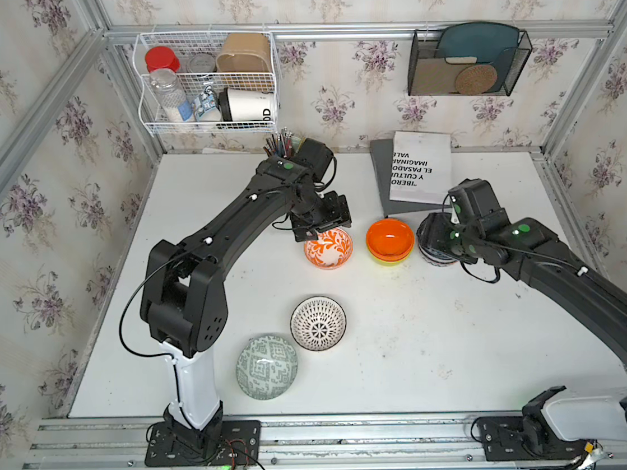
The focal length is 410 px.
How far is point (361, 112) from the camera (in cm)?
118.2
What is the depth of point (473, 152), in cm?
124.6
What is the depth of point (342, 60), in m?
1.062
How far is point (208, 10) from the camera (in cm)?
94.8
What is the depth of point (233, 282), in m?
0.972
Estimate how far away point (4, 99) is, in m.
0.709
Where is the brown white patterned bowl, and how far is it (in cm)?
(318, 323), 87.7 cm
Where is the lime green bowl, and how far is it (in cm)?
(384, 264), 97.7 cm
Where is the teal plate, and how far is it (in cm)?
(494, 45), 97.2 cm
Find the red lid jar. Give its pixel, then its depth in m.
(158, 57), 0.927 m
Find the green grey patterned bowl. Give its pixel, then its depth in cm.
(267, 364), 82.9 cm
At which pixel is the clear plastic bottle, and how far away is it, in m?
(167, 89), 0.868 m
